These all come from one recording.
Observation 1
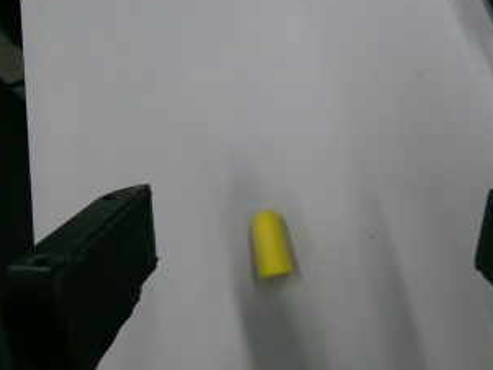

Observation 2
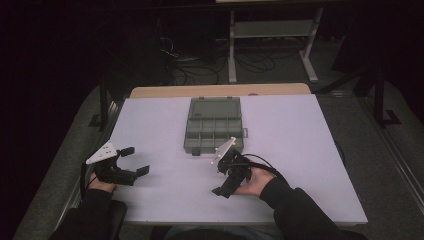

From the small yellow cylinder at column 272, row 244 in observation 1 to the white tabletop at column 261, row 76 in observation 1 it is 75mm.
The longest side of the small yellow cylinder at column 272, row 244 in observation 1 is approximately 24mm.
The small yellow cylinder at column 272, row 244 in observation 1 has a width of 11mm.
